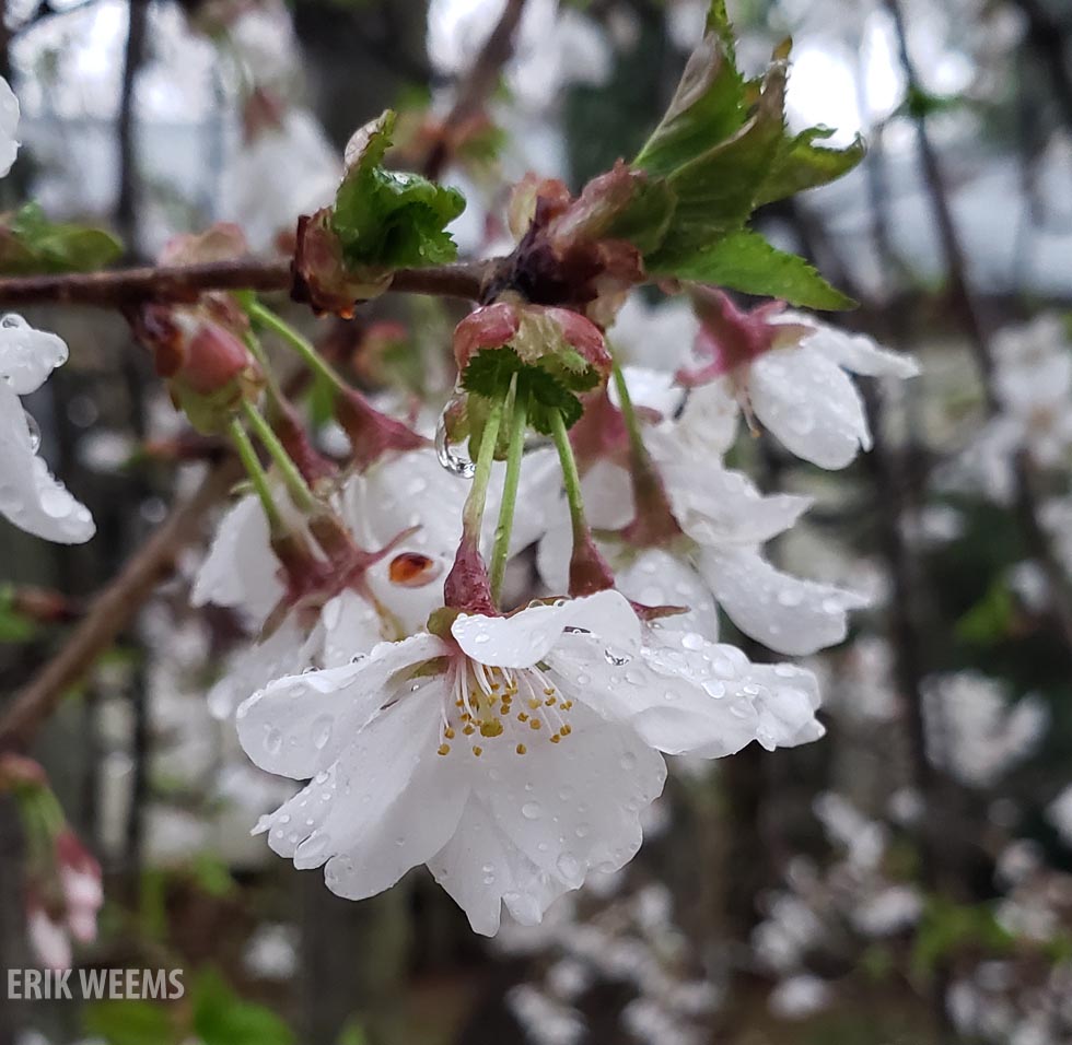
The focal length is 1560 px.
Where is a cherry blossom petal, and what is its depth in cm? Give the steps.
Pixel: (323, 707)
Opposite edges: (246, 753), (441, 640)
Apparent size = sqrt((441 - 246)**2 + (753 - 640)**2) = 225 px
Real size ~ 1.4 cm
Depth = focal length * real size / apparent size = 1560 * 1.4 / 225 = 9.7 cm
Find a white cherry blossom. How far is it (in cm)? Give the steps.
Pixel: (496, 749)
Opposite edges: (264, 819), (802, 683)
Apparent size = sqrt((802 - 264)**2 + (819 - 683)**2) = 555 px
Real size ~ 3.6 cm
Depth = focal length * real size / apparent size = 1560 * 3.6 / 555 = 10.1 cm
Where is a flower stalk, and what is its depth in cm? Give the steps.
Pixel: (509, 490)
Opposite edges: (496, 601), (515, 374)
Apparent size = sqrt((515 - 496)**2 + (601 - 374)**2) = 228 px
Real size ~ 1.4 cm
Depth = focal length * real size / apparent size = 1560 * 1.4 / 228 = 9.6 cm
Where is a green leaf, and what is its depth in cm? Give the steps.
Pixel: (725, 178)
Opposite edges: (657, 270), (784, 65)
Apparent size = sqrt((784 - 657)**2 + (270 - 65)**2) = 241 px
Real size ~ 1.5 cm
Depth = focal length * real size / apparent size = 1560 * 1.5 / 241 = 9.7 cm
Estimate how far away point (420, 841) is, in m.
0.101
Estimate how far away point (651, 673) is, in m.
0.096
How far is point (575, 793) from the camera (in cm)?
10.3
